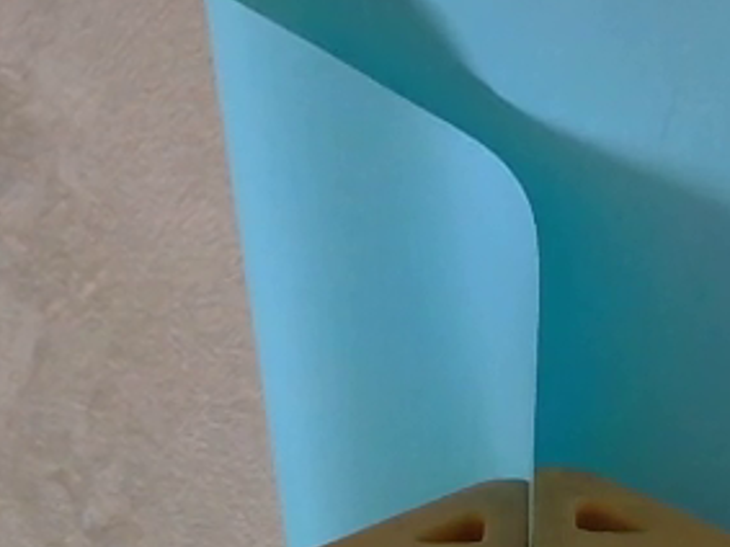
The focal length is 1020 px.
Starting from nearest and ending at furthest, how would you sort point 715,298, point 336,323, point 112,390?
1. point 715,298
2. point 336,323
3. point 112,390

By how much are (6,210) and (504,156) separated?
0.275 ft

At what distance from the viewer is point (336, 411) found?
113mm

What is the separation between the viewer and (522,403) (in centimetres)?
10.0

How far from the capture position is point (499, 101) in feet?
0.34

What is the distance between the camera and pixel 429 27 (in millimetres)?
109

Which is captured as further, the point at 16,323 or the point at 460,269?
the point at 16,323

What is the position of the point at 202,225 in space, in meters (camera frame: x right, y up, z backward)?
(-0.020, 0.006, -0.132)

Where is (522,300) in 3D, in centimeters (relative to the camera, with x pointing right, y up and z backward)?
(1.6, -0.3, -10.0)

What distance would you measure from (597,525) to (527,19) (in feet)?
0.17

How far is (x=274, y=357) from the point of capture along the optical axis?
11.9 centimetres

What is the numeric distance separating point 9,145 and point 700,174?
105 millimetres

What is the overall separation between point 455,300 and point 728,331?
0.092 ft

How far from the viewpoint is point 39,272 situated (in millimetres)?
151

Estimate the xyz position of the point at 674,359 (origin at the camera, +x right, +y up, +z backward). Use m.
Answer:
(0.029, -0.008, -0.093)

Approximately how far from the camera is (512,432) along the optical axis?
0.10 m

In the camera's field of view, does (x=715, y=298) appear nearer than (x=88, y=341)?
Yes

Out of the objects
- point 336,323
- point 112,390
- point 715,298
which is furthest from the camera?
point 112,390

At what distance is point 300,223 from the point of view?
0.12m

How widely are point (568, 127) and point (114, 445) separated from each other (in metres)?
0.07

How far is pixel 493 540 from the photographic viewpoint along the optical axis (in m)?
0.08

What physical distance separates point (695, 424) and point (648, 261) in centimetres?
1.6

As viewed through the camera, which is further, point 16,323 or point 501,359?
point 16,323
